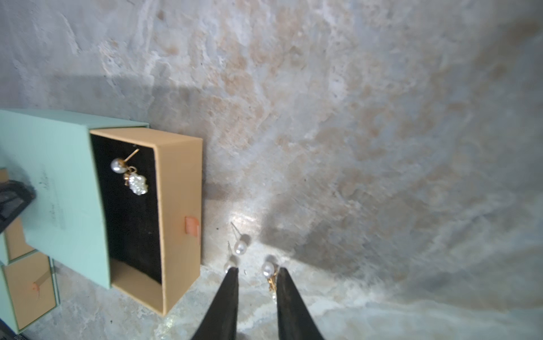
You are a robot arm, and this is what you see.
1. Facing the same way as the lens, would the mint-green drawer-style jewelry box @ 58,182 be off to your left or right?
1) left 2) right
1
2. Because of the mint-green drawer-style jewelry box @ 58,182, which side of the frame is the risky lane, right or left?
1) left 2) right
1
